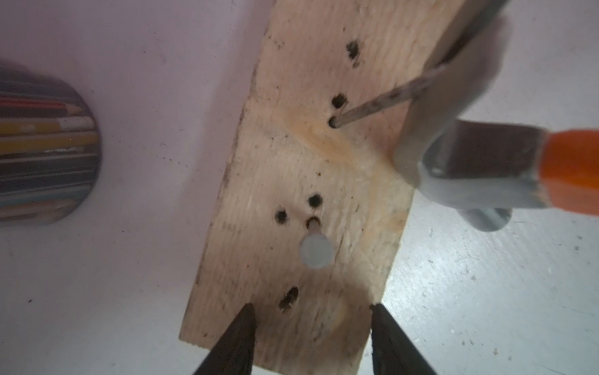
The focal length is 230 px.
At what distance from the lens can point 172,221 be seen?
0.140 meters

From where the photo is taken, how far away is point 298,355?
10.1 centimetres

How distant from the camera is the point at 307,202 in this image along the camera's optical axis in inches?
3.83

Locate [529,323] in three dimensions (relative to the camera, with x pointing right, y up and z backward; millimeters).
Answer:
(138, -76, -129)

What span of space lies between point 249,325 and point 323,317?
0.032 meters

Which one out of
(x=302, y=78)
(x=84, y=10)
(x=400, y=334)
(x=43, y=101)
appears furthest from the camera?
(x=84, y=10)

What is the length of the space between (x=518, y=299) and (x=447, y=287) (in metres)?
0.043

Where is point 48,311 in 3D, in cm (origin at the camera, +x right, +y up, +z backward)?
(-15.1, -7.0, -14.7)

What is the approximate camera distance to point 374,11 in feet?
0.297

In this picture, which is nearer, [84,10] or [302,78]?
[302,78]

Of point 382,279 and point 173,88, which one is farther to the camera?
point 173,88

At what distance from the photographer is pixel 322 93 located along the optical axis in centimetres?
9.4

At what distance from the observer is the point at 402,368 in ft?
0.207

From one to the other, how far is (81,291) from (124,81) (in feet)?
0.393

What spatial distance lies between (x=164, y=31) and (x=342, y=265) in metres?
0.155

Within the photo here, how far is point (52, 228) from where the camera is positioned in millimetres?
145

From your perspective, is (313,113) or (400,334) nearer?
(400,334)

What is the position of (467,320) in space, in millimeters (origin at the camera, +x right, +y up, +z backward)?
(101, -75, -132)

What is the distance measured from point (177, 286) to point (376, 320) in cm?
11.7

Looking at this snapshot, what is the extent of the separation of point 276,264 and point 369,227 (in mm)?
43

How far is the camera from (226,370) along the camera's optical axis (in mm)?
65

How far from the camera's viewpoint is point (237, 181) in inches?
3.86

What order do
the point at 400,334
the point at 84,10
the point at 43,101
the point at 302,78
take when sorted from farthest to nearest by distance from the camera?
the point at 84,10 > the point at 43,101 > the point at 302,78 > the point at 400,334
